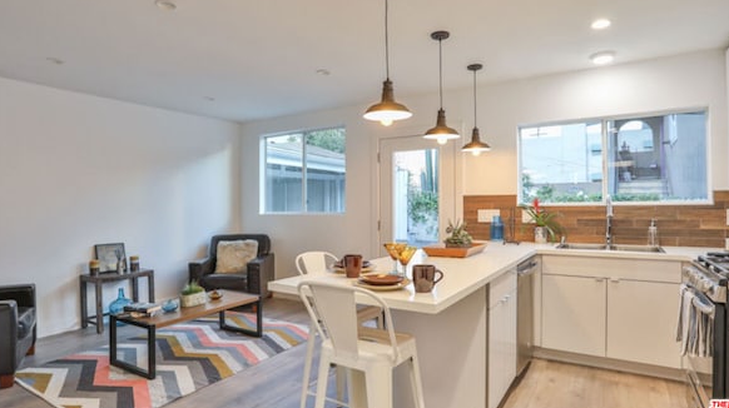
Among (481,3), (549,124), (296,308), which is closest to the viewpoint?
(481,3)

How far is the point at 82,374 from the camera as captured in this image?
3114 mm

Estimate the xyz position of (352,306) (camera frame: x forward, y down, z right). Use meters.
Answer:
(1.64, 0.39, -0.05)

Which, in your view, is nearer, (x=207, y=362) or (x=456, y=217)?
(x=207, y=362)

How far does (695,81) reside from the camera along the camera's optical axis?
3518mm

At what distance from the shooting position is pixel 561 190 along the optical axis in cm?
417

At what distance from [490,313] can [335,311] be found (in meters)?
0.97

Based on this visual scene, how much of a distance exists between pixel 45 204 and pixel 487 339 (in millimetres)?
4366

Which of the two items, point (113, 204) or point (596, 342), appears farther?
point (113, 204)

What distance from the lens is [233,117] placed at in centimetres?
585

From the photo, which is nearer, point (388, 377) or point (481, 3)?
point (388, 377)

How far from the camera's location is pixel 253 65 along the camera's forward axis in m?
3.71

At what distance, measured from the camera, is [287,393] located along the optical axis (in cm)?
286

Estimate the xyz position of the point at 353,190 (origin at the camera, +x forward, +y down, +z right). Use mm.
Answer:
(5244, -160, -133)

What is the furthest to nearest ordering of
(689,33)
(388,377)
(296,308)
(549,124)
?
1. (296,308)
2. (549,124)
3. (689,33)
4. (388,377)

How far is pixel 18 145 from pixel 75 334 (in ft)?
6.27

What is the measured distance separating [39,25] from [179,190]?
2840 mm

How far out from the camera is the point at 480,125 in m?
4.44

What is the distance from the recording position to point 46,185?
422 centimetres

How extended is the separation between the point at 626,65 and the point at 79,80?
4993 mm

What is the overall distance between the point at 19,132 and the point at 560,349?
17.2 ft

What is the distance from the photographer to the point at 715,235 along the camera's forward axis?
3448mm

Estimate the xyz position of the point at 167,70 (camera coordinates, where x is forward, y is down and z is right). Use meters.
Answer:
(3.81, -1.19, -1.76)
